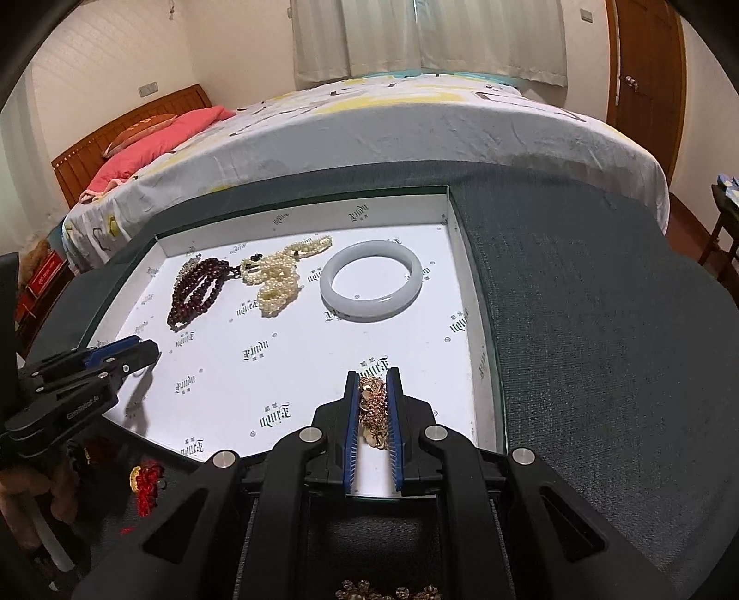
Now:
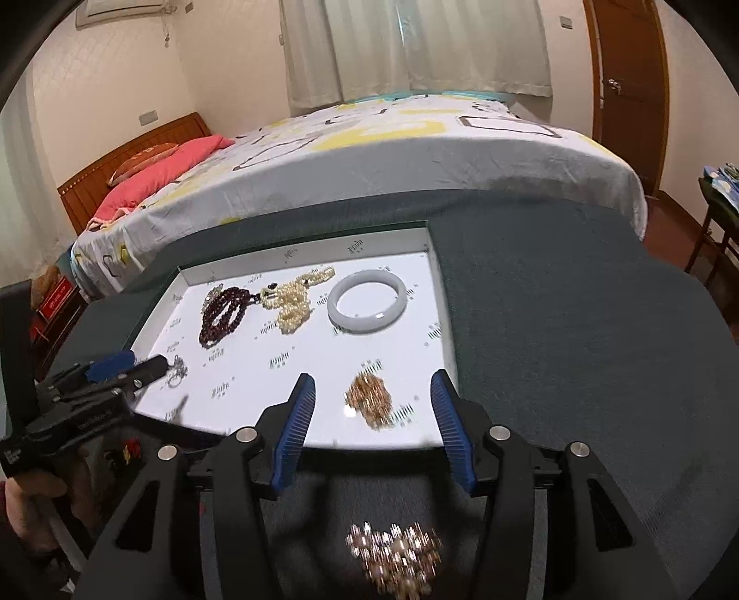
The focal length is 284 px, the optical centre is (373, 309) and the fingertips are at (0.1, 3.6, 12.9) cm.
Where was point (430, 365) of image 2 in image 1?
[453, 367]
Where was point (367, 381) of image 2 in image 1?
[368, 386]
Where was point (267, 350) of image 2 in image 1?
[243, 336]
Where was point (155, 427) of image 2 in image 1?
[113, 426]
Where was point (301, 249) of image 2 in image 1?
[293, 215]
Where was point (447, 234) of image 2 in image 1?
[471, 206]
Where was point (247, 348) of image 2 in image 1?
[220, 333]
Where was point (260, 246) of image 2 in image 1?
[246, 210]
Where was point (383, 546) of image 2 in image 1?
out of view
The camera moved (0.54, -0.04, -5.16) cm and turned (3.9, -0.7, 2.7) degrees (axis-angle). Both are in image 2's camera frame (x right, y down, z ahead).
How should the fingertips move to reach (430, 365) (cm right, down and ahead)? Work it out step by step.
Same point in image 1: (453, 367)
Lens distortion: small
Without the rotation = (453, 367) rotated by (-3.9, 0.7, -2.7) degrees = (461, 384)
Parallax in x = 461 - 430 = 31 px
Pixels from centre = 461 - 373 = 88 px
Depth = (focal length * move right - pixels from centre * move ahead) / parallax = (284 * 0.54 - 88 * (-5.16)) / 31 = (153.36 - (-454.08)) / 31 = 607.44 / 31 = 19.6 cm
Right of the camera ~ 4.1 cm
Down from the camera ~ 4.0 cm
Offset = (right, down, depth) - fingertips = (4.1, 4.0, 19.6) - (0.1, 3.6, 12.9) = (4.0, 0.4, 6.7) cm
Is that point where the fingertips would close? no
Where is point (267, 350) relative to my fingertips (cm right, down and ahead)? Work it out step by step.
Same point in image 1: (243, 336)
Lens distortion: too large to triangulate
Depth by eye ~ 22.8 cm
Right of the camera ~ -9.0 cm
Down from the camera ~ 3.5 cm
Offset = (right, down, depth) - fingertips = (-9.0, 3.5, 22.8) - (0.1, 3.6, 12.9) = (-9.1, -0.1, 9.9) cm
Is that point where the fingertips would close? no
